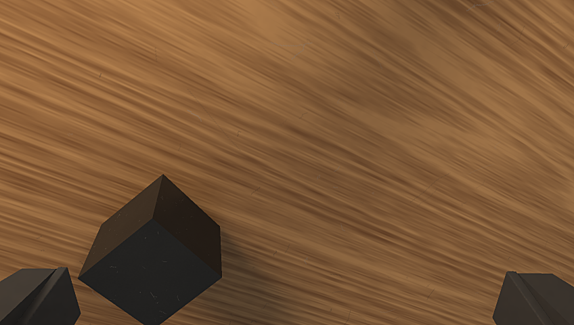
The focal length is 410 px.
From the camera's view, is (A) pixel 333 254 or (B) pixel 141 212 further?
(A) pixel 333 254

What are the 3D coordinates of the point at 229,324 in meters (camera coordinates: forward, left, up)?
(0.300, 0.042, -0.118)

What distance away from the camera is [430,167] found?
0.27 meters

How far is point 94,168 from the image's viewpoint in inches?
9.29

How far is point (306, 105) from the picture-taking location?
0.24m

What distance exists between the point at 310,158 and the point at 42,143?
152 mm

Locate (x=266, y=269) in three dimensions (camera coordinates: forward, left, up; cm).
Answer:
(28.5, 1.4, -7.4)

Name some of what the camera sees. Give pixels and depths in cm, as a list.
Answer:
- block (154,254): 20.7 cm

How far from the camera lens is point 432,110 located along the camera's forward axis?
25.8 centimetres

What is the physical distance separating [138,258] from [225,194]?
68mm

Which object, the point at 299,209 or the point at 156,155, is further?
the point at 299,209

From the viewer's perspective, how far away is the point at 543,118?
274mm

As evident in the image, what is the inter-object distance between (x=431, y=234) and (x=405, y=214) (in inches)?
1.16

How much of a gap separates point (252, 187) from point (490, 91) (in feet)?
0.53

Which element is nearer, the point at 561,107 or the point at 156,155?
the point at 156,155

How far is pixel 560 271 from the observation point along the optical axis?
0.34 metres

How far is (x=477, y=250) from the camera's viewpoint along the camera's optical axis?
312 mm

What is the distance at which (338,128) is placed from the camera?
25.2 centimetres
